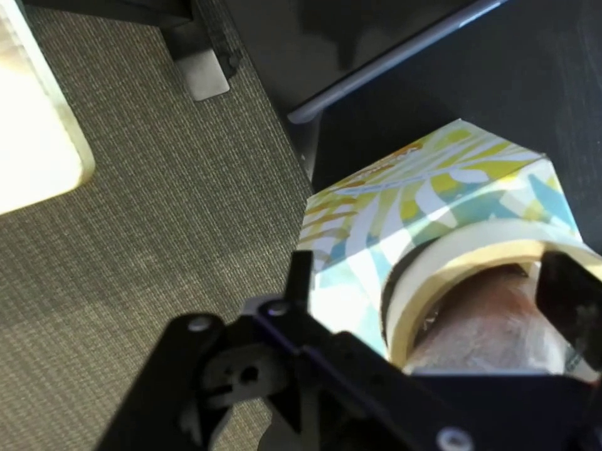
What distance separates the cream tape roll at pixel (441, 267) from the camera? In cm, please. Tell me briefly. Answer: About 15.7 centimetres from the camera.
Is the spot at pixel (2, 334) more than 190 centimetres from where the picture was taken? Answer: no
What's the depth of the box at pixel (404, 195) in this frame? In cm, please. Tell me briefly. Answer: Approximately 20.3 centimetres.
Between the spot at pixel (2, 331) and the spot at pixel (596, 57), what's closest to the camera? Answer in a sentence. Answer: I'd say the spot at pixel (596, 57).
